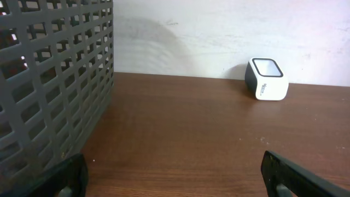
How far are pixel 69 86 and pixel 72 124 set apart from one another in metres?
0.057

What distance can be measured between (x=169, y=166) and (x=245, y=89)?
1.225ft

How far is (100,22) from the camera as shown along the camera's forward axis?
302mm

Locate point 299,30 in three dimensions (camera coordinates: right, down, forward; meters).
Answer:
(0.379, -0.209, 0.539)

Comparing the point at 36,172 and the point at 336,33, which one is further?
the point at 336,33

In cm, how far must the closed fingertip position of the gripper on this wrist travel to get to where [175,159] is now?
22.4

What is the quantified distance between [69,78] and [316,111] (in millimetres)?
567

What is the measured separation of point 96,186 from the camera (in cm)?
25.8

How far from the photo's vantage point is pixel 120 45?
593 millimetres

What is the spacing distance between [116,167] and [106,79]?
0.185 metres

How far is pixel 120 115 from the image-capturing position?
1.349 feet

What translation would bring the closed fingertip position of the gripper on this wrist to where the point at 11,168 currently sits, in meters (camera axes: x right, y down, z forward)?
(-0.145, 0.029, 0.062)

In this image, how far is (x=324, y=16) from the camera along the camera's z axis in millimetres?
516

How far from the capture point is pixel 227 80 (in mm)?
613

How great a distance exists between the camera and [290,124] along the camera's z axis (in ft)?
1.348

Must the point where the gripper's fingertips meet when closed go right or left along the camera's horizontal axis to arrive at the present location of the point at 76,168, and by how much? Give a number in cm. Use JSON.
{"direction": "left", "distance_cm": 4.7}

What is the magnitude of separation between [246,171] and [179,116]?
0.181 meters

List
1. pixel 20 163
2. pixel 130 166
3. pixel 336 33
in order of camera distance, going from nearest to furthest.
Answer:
pixel 20 163, pixel 130 166, pixel 336 33

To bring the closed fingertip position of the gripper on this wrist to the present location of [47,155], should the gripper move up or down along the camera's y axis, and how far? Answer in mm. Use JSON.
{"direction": "down", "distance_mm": 32}

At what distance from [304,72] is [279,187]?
0.665 m

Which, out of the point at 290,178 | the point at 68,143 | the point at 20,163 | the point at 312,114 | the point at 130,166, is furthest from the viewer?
the point at 312,114

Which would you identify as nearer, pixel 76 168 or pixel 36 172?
pixel 76 168

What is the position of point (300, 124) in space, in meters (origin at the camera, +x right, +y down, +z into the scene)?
(0.293, 0.059, 0.413)

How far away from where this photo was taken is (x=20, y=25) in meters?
0.145

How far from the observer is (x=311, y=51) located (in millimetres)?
566

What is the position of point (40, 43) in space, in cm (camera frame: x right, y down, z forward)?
(-12.9, -5.2, 16.8)
